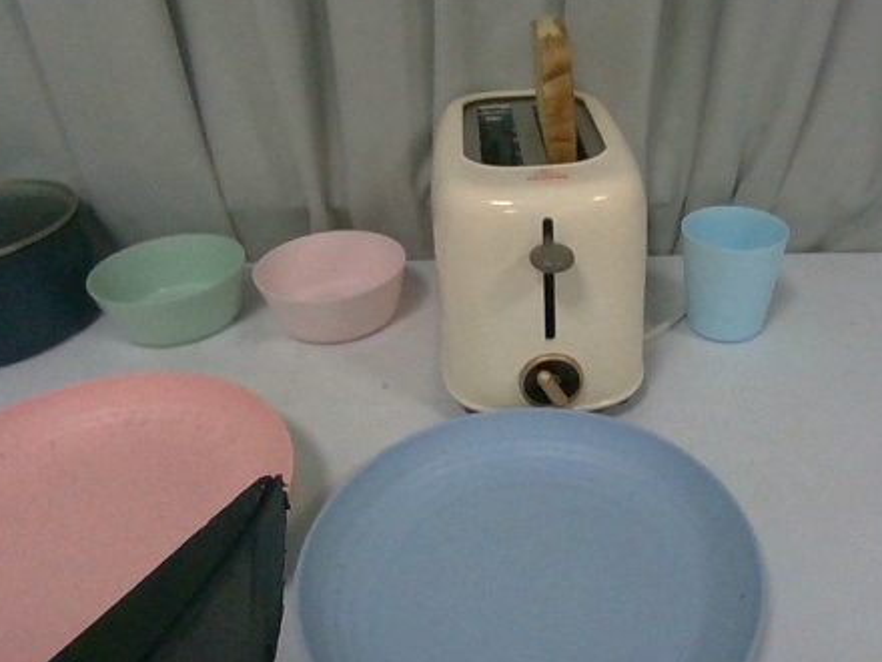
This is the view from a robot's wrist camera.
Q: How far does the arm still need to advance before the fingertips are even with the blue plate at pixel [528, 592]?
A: ~0.202 m
